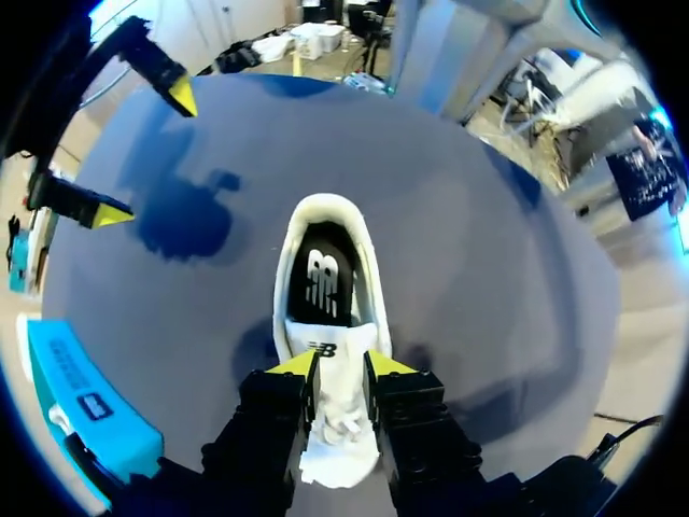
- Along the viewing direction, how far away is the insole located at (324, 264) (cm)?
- 20 centimetres.
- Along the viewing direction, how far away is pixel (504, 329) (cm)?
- 24 centimetres.
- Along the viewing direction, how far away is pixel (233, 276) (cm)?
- 24 centimetres.
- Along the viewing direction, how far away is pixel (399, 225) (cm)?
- 26 centimetres.
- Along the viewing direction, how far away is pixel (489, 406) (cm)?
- 22 centimetres.
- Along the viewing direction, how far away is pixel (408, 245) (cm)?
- 26 centimetres.
